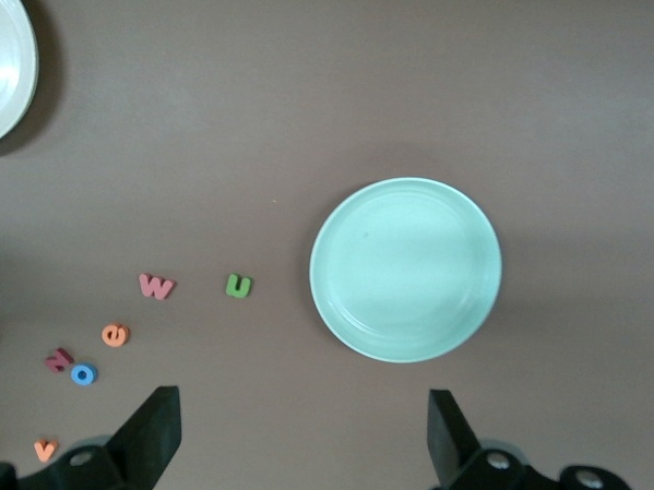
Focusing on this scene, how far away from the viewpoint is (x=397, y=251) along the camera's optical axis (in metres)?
0.46

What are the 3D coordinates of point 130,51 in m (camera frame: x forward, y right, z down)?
(0.424, -0.197, -0.194)

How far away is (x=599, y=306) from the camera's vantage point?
1.534 ft

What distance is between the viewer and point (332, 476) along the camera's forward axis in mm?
516

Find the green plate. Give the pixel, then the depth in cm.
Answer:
[406,267], 45.8 cm

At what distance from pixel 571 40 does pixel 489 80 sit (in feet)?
0.29

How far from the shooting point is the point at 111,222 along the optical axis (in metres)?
0.46

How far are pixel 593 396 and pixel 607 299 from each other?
0.12m

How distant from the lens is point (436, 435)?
0.14 m

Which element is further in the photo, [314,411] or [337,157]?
[314,411]

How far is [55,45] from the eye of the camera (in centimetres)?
42.4

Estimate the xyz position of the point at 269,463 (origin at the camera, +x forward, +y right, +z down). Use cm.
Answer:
(51.5, -7.1, 26.7)

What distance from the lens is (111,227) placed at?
459 mm

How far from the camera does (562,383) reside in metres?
0.49

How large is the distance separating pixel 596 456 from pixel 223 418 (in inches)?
17.94

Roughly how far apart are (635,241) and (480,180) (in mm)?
188

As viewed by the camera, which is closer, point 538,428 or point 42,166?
point 42,166
